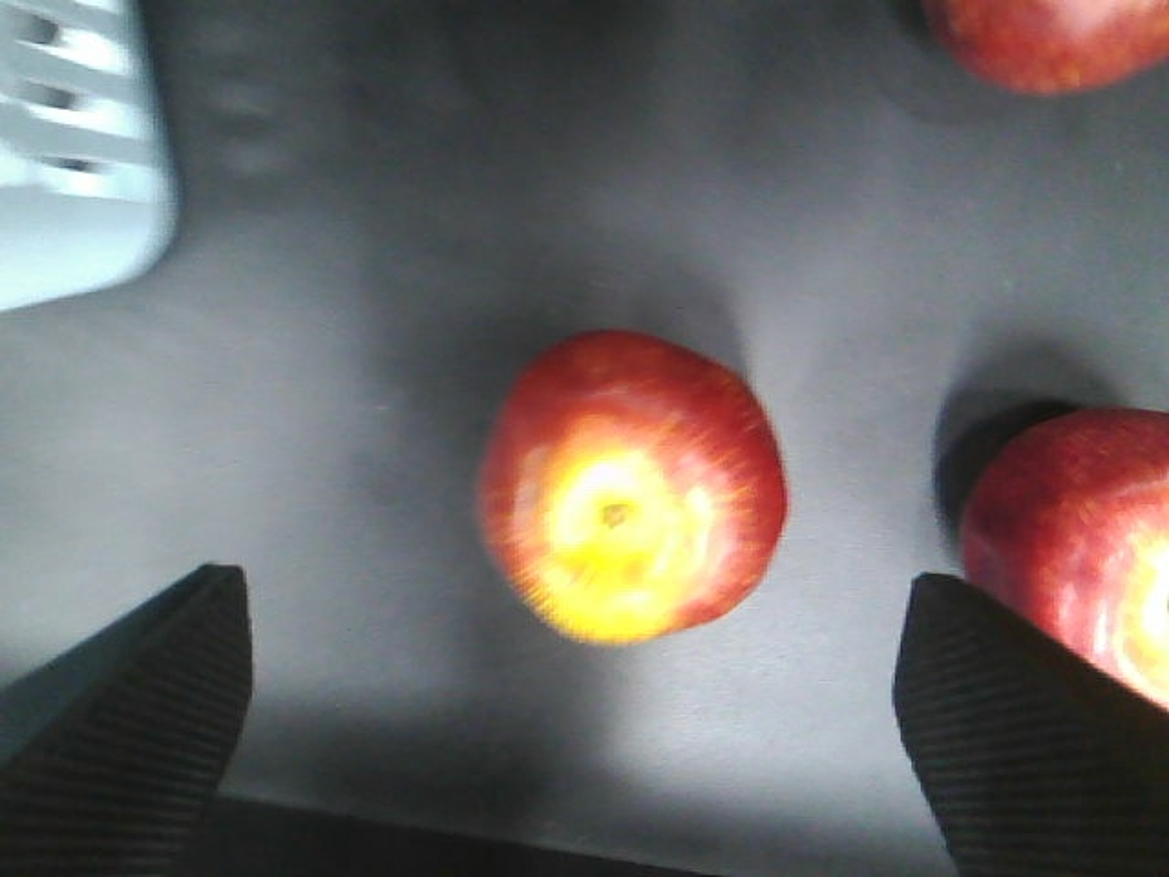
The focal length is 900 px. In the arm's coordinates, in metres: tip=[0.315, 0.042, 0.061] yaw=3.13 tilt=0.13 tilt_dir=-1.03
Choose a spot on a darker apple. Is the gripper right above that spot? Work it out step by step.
Darker apple: pixel (1042, 46)
Where the gripper would land: (606, 443)
Gap right in the image ≈ 0.093 m
Gap up in the image ≈ 0.089 m
Image right, in the arm's axes = (cos(yaw), sin(yaw)) = (cos(3.13), sin(3.13)) = (-1.000, 0.012)
Image up, in the arm's axes = (-sin(yaw), cos(yaw)) = (-0.012, -1.000)
Move = gap right × image right + gap up × image up = 0.093 × (-1.000, 0.012) + 0.089 × (-0.012, -1.000) = (-0.094, -0.088) m
Target = tip + move = (0.315, 0.042) + (-0.094, -0.088) = (0.221, -0.046) m
Distance to move = √((-0.094)² + (-0.088)²) = 0.129 m
Lined up (within 0.02 m)? 0.129 ≥ 0.02, so no
